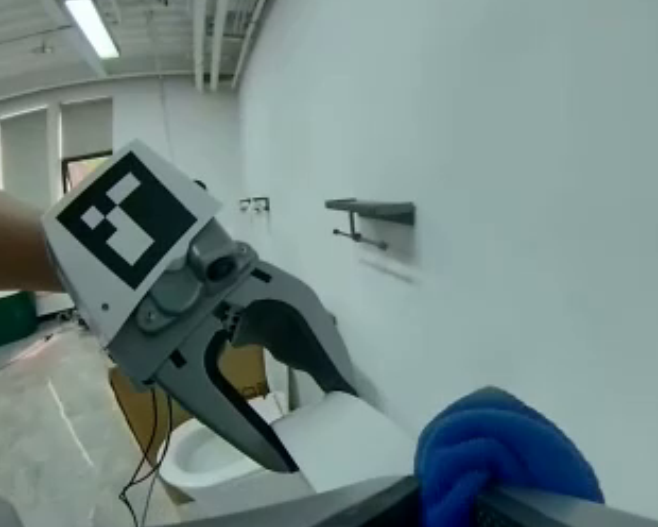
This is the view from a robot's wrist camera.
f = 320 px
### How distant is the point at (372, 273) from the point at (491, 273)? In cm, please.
45.7

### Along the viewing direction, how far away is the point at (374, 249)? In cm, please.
89.5

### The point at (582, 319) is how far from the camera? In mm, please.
321

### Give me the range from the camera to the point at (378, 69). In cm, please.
80.3

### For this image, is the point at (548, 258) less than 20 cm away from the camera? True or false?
False

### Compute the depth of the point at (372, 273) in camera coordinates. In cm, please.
92.0

